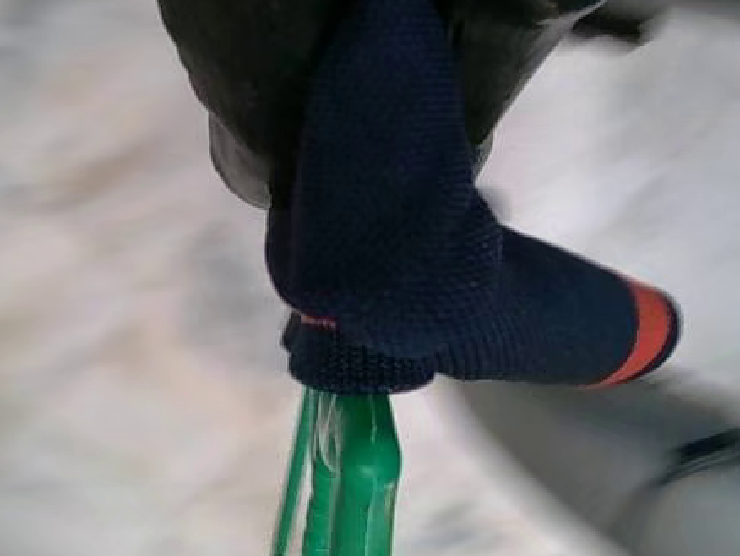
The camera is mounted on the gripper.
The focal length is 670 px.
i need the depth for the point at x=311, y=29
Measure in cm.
Around 5.7 centimetres.
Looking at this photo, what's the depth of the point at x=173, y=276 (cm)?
I'd estimate 88.7 centimetres.
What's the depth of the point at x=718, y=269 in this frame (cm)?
Its depth is about 101.7 centimetres.
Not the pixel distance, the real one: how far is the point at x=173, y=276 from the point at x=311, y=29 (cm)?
Approximately 87.1 centimetres.
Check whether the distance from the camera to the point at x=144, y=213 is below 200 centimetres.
Yes.
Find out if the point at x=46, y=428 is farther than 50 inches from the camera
No.
